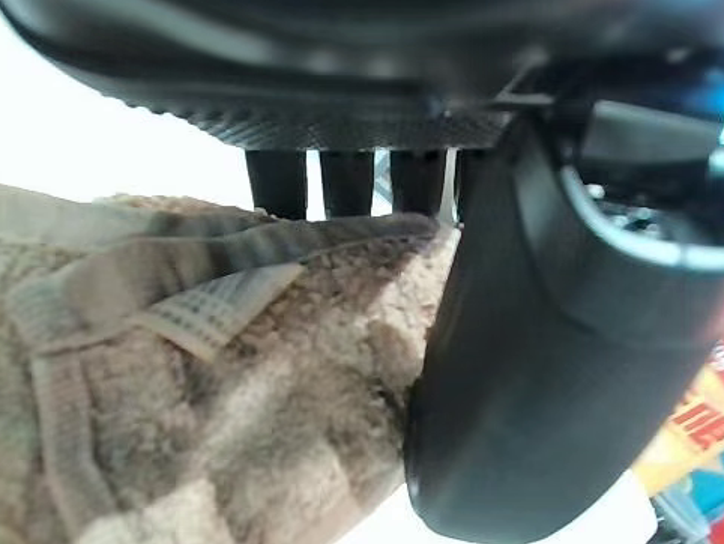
checking depth order, point [298, 308] or point [636, 84] nearer the camera?
point [636, 84]
how far away is point [502, 538] from the camera in this shot
(in cm) Digits only.
7.9
is the camera less than 4 cm away from point [442, 379]
True or false?
false
does point [212, 394] sit further than 15 cm away from the lens
True or false?
false
distance camera point [287, 11]
(in cm) Digits only.
4.9
Less than 11 cm between the lens and point [439, 442]? True or false?
true
